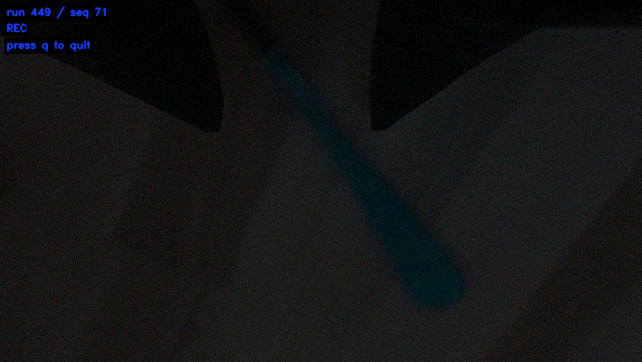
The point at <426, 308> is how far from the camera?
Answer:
Maybe 14.2 cm.
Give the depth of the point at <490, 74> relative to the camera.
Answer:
Roughly 11.7 cm from the viewpoint.
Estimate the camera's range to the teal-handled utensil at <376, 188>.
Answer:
The camera is 12.7 cm from the teal-handled utensil at <376, 188>.
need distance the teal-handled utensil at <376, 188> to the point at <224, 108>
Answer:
Around 5.0 cm.
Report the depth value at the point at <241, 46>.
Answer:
It's roughly 11.6 cm from the lens.
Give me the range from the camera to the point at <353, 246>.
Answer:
The point at <353, 246> sits about 13.5 cm away.
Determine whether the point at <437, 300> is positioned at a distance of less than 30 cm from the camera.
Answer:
Yes.
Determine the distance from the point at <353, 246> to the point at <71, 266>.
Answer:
9.2 cm or so.
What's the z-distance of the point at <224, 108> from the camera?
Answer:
12.1 cm from the camera.
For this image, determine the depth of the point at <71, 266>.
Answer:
Somewhere near 14.0 cm.
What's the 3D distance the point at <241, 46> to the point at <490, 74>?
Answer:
My estimate is 6.9 cm.
